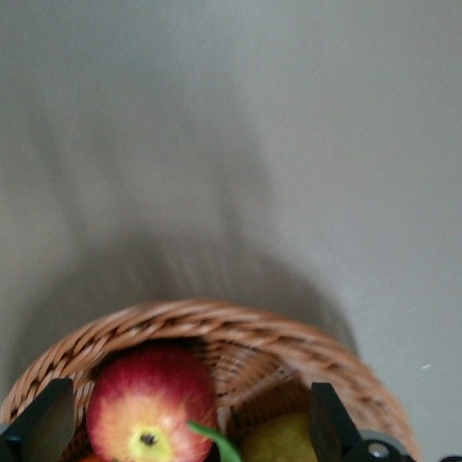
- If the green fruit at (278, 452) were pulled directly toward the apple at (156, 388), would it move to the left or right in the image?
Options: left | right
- left
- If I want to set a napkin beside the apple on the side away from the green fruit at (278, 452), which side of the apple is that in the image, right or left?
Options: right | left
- left
